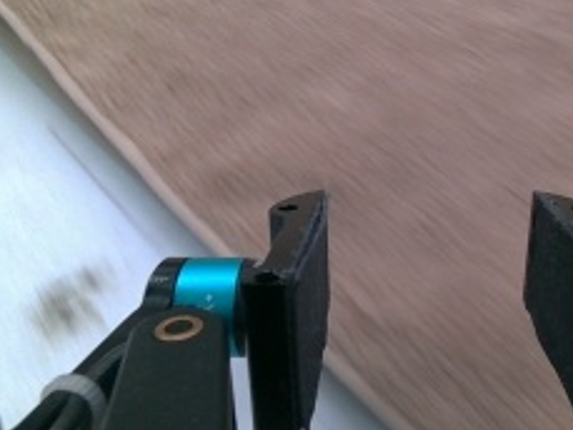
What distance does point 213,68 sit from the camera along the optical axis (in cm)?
23.1

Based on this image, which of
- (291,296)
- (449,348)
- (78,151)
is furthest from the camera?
(78,151)

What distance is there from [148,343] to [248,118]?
0.152m

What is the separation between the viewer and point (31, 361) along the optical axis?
6.43 inches

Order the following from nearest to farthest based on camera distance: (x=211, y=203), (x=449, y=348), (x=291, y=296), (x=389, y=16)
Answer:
(x=291, y=296) → (x=449, y=348) → (x=211, y=203) → (x=389, y=16)

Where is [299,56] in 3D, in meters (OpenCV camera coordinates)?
(0.006, -0.068, 0.233)

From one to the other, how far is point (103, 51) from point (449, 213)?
16.1 centimetres

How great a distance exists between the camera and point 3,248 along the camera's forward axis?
18.7 centimetres

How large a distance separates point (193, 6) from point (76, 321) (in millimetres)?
156

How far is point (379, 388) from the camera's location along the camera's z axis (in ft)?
0.482

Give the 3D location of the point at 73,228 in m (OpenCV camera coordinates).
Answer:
(-0.067, 0.004, 0.190)

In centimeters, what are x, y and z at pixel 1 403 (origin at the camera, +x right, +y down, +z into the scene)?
(-7.4, 5.0, 15.7)

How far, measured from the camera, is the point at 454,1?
24.9 cm

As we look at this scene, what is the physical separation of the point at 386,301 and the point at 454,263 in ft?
0.083

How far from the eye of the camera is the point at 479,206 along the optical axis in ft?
0.586

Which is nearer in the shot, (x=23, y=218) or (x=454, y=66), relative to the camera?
(x=23, y=218)

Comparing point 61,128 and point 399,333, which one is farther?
point 61,128

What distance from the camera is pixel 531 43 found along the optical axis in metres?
0.226

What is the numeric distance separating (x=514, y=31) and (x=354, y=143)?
102 mm

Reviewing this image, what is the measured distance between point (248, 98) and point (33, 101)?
0.082 m

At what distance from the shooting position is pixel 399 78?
219 millimetres

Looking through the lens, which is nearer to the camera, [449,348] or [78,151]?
[449,348]

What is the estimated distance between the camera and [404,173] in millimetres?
190
